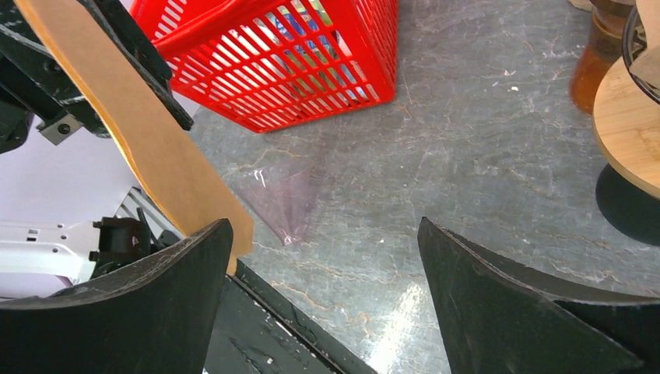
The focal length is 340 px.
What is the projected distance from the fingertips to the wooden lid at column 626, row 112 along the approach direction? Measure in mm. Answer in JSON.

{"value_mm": 74}

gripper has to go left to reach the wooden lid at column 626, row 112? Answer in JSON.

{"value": false}

